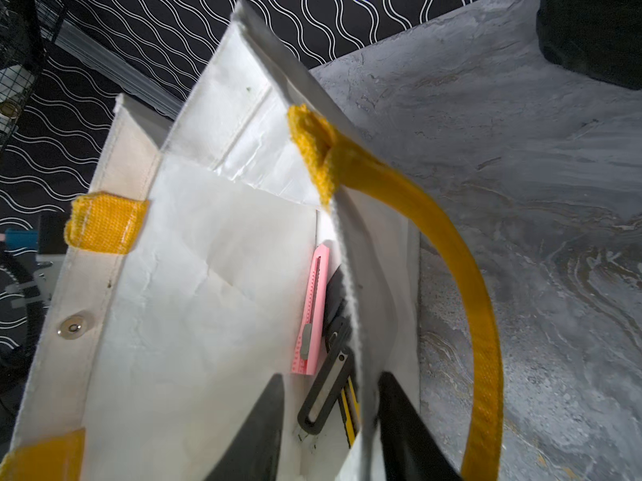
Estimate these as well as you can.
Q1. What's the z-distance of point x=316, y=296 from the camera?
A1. around 12 in

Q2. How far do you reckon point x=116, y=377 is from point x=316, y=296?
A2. around 7 in

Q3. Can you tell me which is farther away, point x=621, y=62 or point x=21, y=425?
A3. point x=621, y=62

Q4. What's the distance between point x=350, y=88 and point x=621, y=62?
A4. around 12 in

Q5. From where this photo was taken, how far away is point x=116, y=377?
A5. around 8 in

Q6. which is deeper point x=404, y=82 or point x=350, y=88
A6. point x=350, y=88

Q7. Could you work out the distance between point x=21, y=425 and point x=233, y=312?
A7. around 5 in

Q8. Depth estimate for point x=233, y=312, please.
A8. around 10 in

